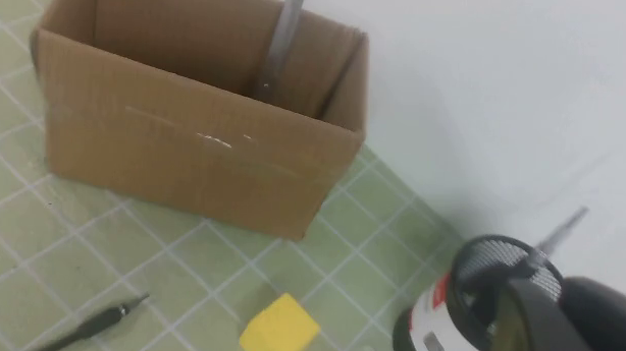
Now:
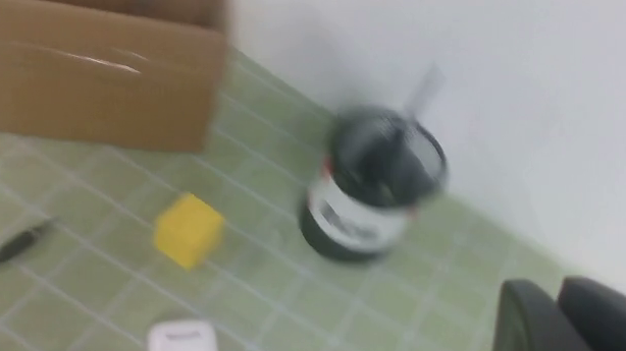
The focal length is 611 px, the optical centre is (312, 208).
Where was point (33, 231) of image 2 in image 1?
[120, 307]
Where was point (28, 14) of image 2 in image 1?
[167, 89]
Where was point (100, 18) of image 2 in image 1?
[240, 106]
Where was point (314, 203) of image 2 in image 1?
[417, 327]
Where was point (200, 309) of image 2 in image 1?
out of view
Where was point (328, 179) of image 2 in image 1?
[440, 305]
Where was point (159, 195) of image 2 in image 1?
[252, 284]
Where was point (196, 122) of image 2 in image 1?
[306, 214]
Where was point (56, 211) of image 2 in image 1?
[146, 286]
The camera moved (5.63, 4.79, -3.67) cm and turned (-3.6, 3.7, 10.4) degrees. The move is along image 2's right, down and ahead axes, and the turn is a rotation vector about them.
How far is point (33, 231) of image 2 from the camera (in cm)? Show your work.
In image 1: (120, 307)
Lens distortion: small
Corrected for the turn = (120, 307) rotated by (3.6, -3.7, -10.4) degrees = (96, 307)
Disparity in y = 307 − 231 = 76 px
Pixels from centre = 307 − 208 = 99 px
Depth = (focal length × move down − pixels from centre × move ahead) / disparity = (611 × 4.79 − 99 × (-3.67)) / 76 = (2926.69 − (-363.33)) / 76 = 3290.02 / 76 = 43.3 cm
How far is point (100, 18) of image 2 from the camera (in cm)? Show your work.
In image 1: (240, 106)
Lens distortion: small
Corrected for the turn = (240, 106) rotated by (3.6, -3.7, -10.4) degrees = (177, 84)
Disparity in x = 177 − 100 = 77 px
Pixels from centre = 177 − 312 = -135 px
Depth = (focal length × move right − pixels from centre × move ahead) / disparity = (611 × 5.63 − (-135) × (-3.67)) / 77 = (3439.93 − 495.45) / 77 = 2944.48 / 77 = 38.2 cm
